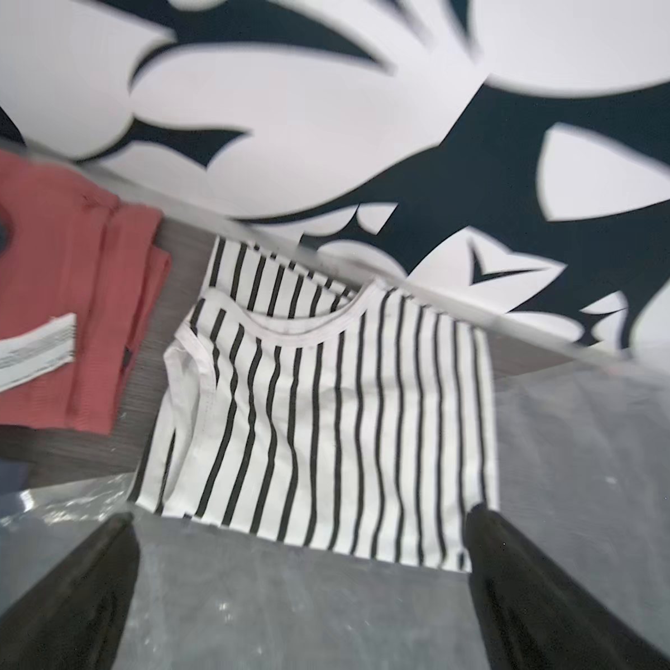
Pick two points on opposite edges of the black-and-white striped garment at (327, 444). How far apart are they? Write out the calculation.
Real size ≈ 19.8 cm
Edges: (303, 545), (366, 285)
Size in pixels = sqrt((366 - 303)^2 + (545 - 285)^2) = 268 px
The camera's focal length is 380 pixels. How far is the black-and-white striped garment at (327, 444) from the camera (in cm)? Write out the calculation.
Depth = focal length * real size / size in pixels = 380 * 19.8 / 268 = 28.1 cm
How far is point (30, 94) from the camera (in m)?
0.26
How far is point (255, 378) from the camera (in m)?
0.28
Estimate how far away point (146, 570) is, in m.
0.23
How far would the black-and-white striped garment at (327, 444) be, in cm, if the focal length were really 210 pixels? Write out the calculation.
Depth = focal length * real size / size in pixels = 210 * 19.8 / 268 = 15.5 cm
